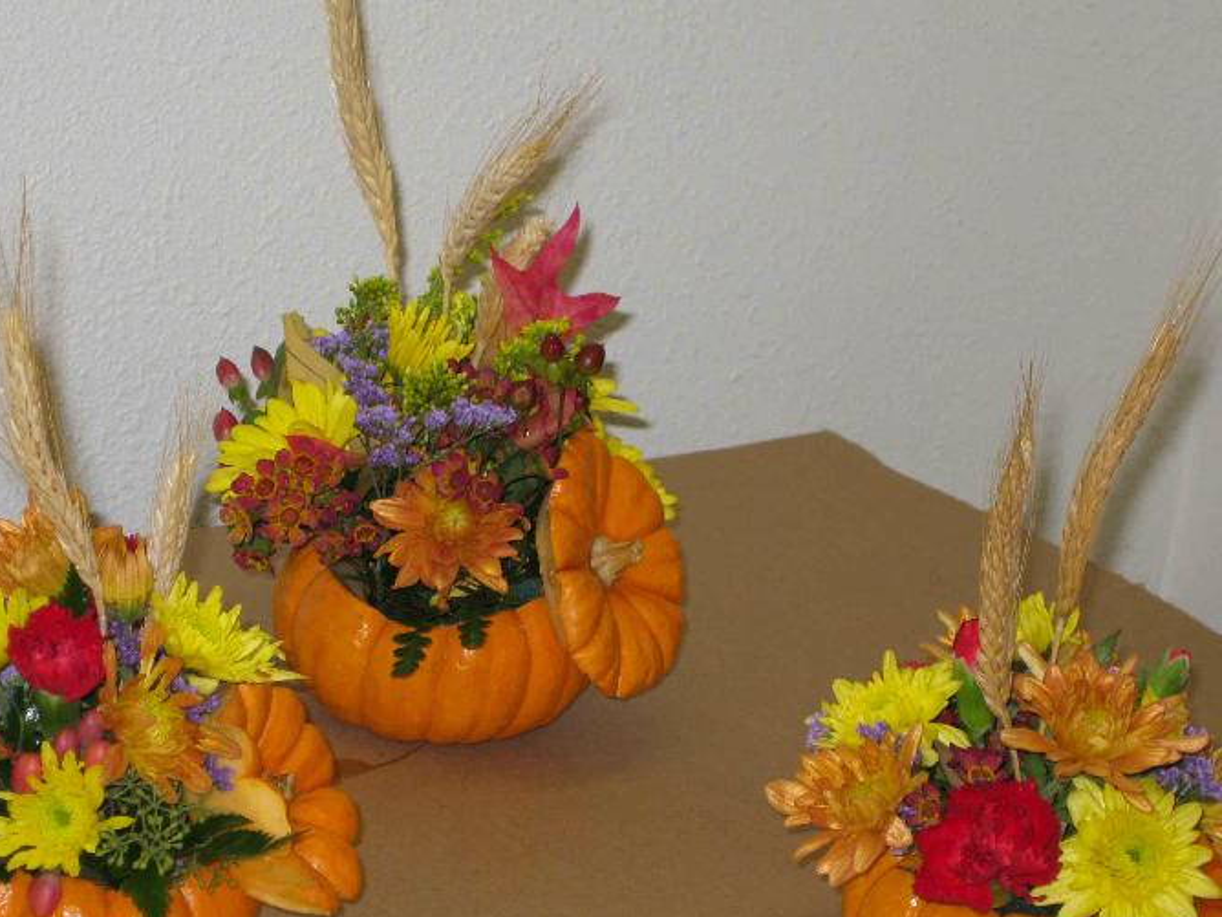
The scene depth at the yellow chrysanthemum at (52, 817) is 101.7 cm.
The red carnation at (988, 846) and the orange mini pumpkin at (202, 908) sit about 26.3 cm from each other.
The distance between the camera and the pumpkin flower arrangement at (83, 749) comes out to 102.4 cm.
